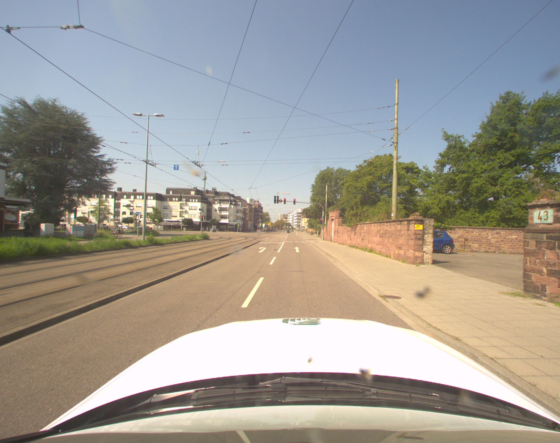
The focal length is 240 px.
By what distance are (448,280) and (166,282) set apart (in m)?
8.26

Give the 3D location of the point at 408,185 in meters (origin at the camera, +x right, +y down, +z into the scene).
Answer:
(19.59, -5.29, 34.33)

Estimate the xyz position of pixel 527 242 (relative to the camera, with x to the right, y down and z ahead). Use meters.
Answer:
(5.57, 0.46, 4.85)

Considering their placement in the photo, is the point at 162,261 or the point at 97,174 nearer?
the point at 162,261

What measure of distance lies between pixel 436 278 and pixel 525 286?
6.76ft

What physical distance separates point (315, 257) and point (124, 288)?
900 centimetres

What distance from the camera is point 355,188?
3300 cm

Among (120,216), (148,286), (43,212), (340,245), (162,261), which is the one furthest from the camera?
(120,216)

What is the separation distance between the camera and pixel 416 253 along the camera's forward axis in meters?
9.39

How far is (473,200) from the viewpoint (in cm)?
2379

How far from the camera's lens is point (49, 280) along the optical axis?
277 inches

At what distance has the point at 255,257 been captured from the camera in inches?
536

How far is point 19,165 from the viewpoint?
32.2m

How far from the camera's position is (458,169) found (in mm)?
26679

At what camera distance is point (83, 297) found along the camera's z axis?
5436mm

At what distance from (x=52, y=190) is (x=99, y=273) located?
3936 centimetres

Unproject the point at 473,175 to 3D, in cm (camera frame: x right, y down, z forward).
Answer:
(2046, -481, 2341)

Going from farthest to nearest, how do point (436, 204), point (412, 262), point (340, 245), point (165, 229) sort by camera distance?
point (165, 229) > point (436, 204) > point (340, 245) > point (412, 262)

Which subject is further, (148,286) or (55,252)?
(55,252)

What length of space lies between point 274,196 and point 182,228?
55686 mm

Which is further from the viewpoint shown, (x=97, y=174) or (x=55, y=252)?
(x=97, y=174)

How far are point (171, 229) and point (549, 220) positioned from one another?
280 feet

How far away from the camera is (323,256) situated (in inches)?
522
